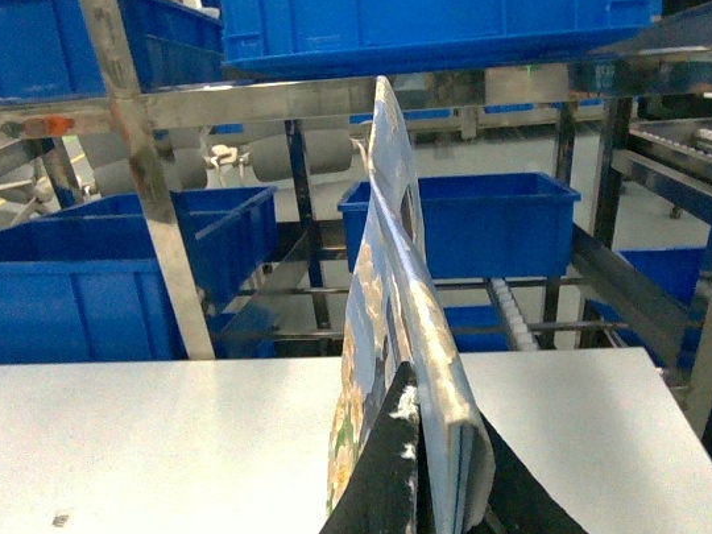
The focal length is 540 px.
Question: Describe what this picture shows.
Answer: A thin, upright item with a shiny edge is in front of the camera over a white table, with blue bins on metal shelving behind it.

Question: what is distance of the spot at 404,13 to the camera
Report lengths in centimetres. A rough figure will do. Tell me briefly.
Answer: It's 49 cm away.

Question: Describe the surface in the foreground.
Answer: It is a plain, flat white tabletop.

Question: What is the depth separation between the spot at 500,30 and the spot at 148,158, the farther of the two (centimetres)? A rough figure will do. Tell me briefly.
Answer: by 10 cm

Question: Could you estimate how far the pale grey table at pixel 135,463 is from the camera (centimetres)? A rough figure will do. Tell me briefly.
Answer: I'd estimate 57 cm.

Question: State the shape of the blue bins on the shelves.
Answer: Rectangular, box-like

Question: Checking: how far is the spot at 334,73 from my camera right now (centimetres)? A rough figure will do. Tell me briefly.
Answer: 54 cm.

